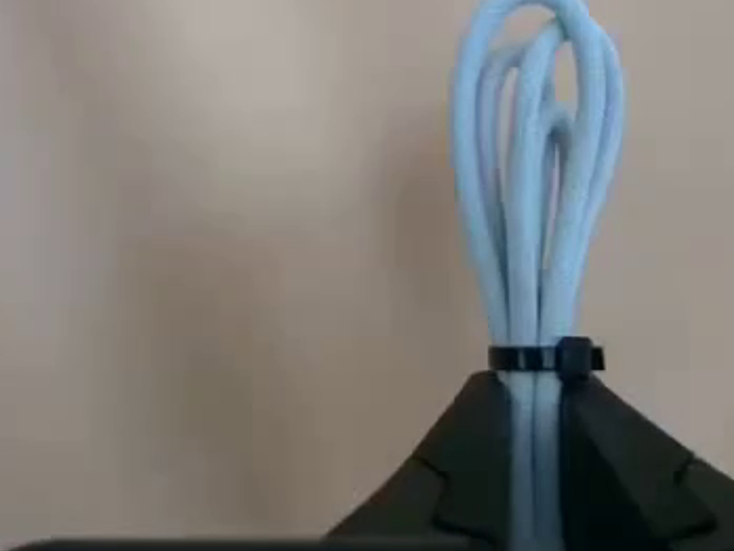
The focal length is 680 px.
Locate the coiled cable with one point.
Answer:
(539,175)

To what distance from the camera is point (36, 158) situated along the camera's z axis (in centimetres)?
13.4

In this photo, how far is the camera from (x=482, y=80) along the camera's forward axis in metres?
0.10

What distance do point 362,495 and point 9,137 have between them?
9.5cm

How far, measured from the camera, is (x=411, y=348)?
142mm

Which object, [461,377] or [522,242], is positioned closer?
[522,242]

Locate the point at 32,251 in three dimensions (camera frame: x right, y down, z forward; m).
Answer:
(-0.061, -0.004, 0.134)

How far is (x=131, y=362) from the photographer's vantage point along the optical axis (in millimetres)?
136

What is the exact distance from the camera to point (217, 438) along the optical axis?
13.8 cm

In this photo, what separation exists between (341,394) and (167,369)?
0.111 ft

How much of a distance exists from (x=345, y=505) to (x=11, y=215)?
0.08 meters

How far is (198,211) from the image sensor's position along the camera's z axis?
0.450 feet

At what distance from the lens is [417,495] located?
65 mm

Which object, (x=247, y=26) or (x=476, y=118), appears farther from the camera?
(x=247, y=26)

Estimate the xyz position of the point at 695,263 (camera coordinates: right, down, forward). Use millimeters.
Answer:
(76, -3, 150)

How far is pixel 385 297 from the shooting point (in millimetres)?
142

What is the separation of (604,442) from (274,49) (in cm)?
10.1
